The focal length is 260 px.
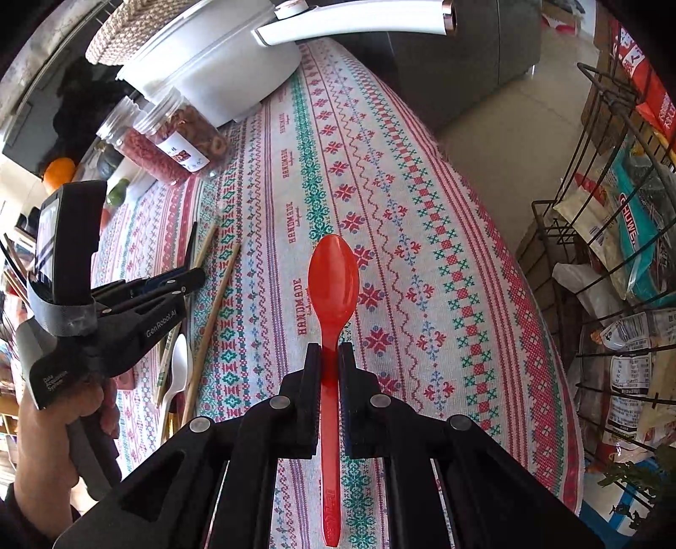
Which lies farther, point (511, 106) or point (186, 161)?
point (511, 106)

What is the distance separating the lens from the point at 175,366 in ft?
0.641

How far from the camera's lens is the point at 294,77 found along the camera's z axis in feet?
0.906

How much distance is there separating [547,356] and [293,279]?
0.592 ft

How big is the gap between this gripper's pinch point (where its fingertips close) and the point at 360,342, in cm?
3.2

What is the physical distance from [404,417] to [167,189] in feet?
1.284

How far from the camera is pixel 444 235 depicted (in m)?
0.154

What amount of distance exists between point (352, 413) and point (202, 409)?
173 millimetres

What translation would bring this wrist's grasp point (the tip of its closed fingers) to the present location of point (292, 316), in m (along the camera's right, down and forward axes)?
(-0.027, -0.015, 0.049)

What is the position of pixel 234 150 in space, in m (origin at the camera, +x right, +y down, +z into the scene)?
(-0.116, -0.162, 0.267)

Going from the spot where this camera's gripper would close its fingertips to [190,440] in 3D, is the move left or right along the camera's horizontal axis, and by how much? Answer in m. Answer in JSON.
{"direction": "left", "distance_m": 0.040}

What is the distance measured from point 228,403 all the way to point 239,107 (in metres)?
0.329

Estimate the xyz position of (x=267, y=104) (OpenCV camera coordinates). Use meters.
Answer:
(-0.083, -0.241, 0.276)

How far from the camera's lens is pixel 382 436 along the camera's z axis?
68mm

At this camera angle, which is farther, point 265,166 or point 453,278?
point 265,166

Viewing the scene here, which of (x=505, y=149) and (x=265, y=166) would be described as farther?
(x=505, y=149)

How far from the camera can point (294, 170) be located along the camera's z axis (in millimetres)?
220

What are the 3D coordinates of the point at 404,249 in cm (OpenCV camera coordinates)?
(4.8, -2.3, 16.3)

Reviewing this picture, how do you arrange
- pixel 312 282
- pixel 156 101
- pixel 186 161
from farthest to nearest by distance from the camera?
pixel 186 161 → pixel 156 101 → pixel 312 282

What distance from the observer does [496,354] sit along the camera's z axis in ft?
0.400

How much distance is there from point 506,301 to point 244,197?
0.774 ft

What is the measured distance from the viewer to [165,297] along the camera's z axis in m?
0.149

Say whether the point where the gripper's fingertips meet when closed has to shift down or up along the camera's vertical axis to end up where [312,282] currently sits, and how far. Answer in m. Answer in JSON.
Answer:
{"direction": "up", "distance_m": 0.038}

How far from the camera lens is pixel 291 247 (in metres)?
0.196

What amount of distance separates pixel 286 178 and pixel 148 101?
0.738 ft

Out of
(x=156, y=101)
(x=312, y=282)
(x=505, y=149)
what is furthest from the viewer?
(x=505, y=149)

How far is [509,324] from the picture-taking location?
0.124 metres
